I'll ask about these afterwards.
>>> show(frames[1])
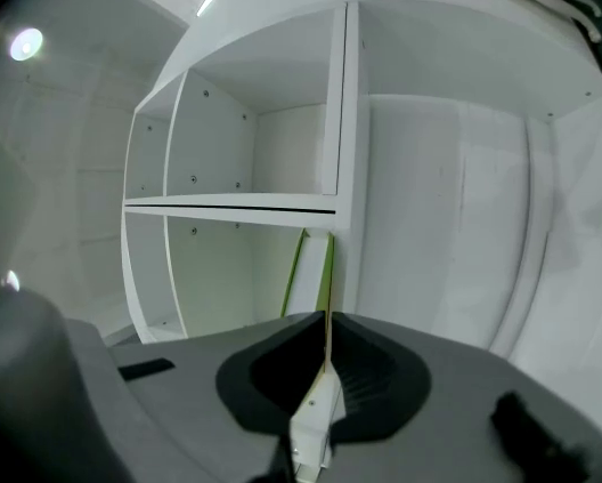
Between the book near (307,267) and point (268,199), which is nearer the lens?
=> The book near (307,267), by the look of it.
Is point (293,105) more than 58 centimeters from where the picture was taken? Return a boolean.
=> False
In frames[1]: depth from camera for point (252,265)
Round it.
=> Estimated at 52 centimeters.
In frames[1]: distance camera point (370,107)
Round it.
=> 32 centimeters from the camera.
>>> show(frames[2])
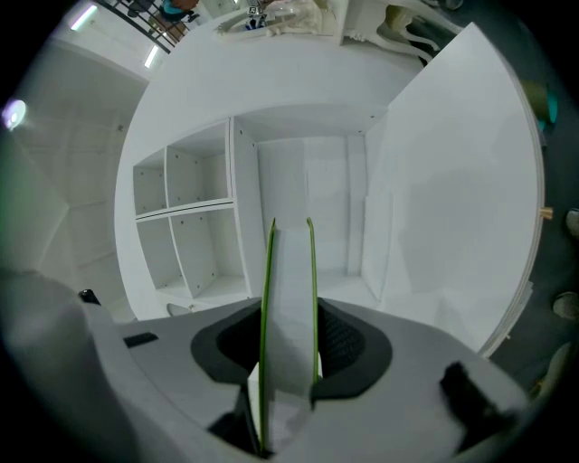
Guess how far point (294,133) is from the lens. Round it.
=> Depth: 52 centimeters.
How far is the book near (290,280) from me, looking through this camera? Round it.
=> 10 centimeters or so.
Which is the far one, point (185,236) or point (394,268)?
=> Point (185,236) is further.
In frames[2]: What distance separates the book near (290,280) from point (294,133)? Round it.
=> The distance is about 62 centimeters.
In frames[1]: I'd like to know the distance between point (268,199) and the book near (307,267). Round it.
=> About 9 centimeters.
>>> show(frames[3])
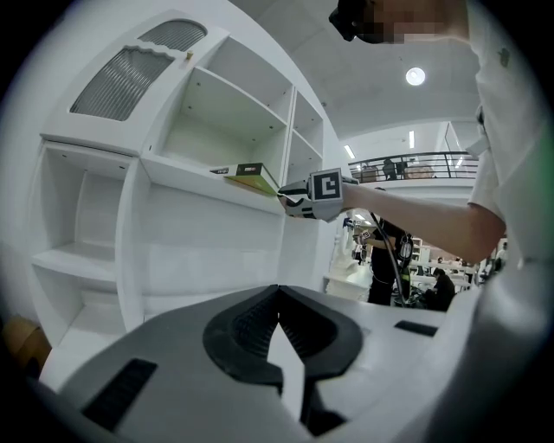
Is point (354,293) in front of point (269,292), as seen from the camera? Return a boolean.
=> False
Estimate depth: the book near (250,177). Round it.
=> Close to 30 centimeters.
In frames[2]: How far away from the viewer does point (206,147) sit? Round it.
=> Around 50 centimeters.
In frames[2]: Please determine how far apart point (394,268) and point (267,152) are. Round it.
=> They're about 71 centimeters apart.
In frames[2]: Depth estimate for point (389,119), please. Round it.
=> Its depth is about 31 centimeters.
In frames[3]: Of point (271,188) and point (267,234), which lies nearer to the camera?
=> Looks like point (271,188).
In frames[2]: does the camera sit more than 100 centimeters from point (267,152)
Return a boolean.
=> False
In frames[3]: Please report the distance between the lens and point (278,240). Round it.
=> I'd estimate 80 centimeters.
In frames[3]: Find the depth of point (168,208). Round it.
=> I'd say 40 centimeters.
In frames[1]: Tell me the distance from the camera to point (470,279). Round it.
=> About 29 centimeters.
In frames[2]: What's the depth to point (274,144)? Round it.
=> Estimated at 59 centimeters.
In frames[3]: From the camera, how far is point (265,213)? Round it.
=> Looks like 72 centimeters.
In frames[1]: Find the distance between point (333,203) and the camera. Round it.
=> It's 16 centimeters away.
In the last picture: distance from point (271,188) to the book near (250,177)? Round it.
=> I get 8 centimeters.
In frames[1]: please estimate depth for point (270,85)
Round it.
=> Looks like 30 centimeters.
